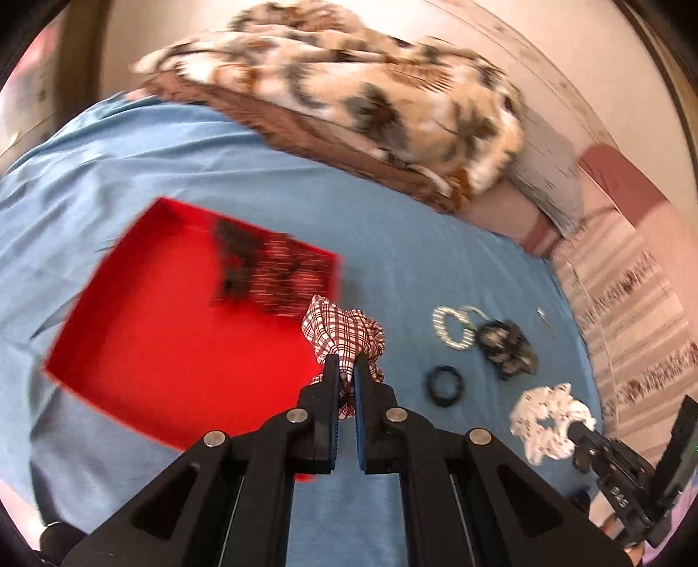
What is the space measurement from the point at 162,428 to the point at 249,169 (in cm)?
38.7

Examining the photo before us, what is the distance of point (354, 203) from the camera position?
0.446m

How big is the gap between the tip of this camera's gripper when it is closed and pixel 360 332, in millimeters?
16

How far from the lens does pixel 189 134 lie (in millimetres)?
369

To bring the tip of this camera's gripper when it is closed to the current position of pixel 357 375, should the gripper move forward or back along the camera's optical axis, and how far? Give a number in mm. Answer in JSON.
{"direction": "back", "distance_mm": 27}

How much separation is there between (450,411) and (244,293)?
10.44 inches

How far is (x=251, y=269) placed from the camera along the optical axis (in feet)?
0.820

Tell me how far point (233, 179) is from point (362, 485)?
427 millimetres

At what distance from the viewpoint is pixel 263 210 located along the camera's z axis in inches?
13.74

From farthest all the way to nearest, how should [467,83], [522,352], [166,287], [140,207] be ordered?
[467,83] → [522,352] → [140,207] → [166,287]

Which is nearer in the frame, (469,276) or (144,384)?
(144,384)

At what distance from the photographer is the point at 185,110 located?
1.234 ft

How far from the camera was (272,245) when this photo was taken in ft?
0.867

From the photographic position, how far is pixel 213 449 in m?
0.059

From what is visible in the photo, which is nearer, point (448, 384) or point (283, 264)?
point (283, 264)

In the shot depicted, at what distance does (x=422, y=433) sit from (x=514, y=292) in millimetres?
555

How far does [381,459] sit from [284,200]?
37.8 cm

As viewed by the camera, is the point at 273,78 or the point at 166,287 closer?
the point at 166,287

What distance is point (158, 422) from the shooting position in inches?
6.19

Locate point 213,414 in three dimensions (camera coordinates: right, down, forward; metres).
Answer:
(-0.109, 0.100, 0.184)

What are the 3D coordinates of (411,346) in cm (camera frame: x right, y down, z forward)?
(7.9, 6.6, 31.9)

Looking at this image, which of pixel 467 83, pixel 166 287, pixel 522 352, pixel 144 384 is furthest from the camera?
pixel 467 83

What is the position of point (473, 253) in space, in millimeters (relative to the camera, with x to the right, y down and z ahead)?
(267, -81, 519)

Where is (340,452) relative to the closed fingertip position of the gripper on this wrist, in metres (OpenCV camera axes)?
(-0.006, 0.109, 0.079)

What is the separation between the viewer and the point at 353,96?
0.385 metres

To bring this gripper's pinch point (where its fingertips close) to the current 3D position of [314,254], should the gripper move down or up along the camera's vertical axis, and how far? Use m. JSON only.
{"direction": "up", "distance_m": 0.075}

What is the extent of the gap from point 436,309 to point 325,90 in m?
0.423
